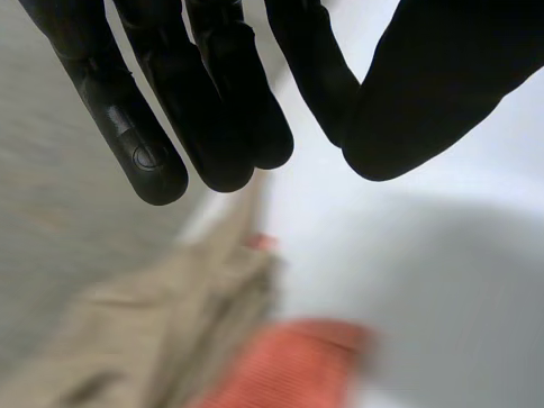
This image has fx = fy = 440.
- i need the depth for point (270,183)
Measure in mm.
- It's roughly 421 mm from the lens.
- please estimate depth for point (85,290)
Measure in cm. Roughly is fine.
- 55 cm from the camera.
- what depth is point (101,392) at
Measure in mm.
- Somewhere near 292 mm.
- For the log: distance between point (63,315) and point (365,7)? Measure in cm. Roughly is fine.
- Close to 51 cm.
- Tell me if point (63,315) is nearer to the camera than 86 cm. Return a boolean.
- True
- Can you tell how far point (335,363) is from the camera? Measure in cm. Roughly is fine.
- About 20 cm from the camera.
